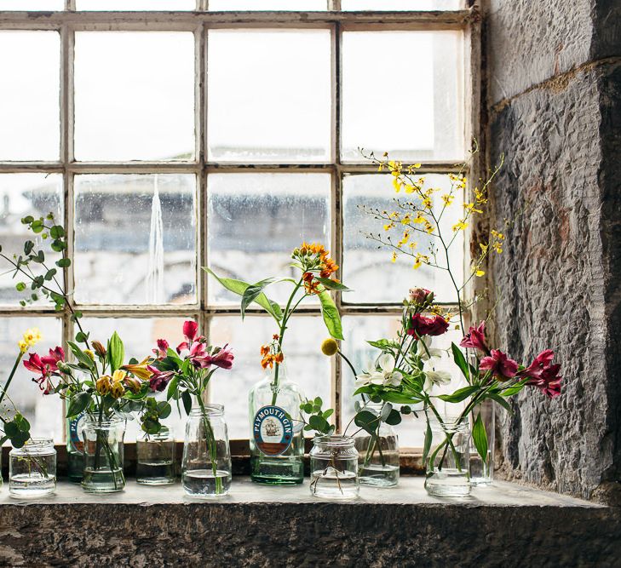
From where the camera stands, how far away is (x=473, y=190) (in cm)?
158

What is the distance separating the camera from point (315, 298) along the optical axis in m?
1.60

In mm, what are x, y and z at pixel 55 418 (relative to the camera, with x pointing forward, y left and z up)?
(1567, 531, -281)

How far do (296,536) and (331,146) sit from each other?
31.4 inches

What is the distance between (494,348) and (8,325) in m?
1.01

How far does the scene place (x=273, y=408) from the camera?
143 centimetres

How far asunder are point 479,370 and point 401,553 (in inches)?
13.9

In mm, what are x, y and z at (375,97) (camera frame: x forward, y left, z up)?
(1625, -140, 404)

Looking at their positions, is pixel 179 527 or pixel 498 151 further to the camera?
pixel 498 151

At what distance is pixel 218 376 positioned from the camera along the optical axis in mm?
1590

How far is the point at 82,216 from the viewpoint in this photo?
1.59 meters

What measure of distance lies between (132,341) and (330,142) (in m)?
0.60

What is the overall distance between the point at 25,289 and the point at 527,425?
1.03 m

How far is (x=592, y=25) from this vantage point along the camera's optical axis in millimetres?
1274

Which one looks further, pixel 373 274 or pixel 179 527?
pixel 373 274

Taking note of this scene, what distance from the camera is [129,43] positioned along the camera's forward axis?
162 centimetres

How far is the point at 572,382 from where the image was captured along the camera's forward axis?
131 centimetres

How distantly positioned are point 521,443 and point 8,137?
1231mm

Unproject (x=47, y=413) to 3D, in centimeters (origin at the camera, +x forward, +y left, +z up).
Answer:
(157, 55, -27)

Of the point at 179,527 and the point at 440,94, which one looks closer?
the point at 179,527

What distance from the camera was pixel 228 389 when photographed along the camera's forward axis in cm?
159
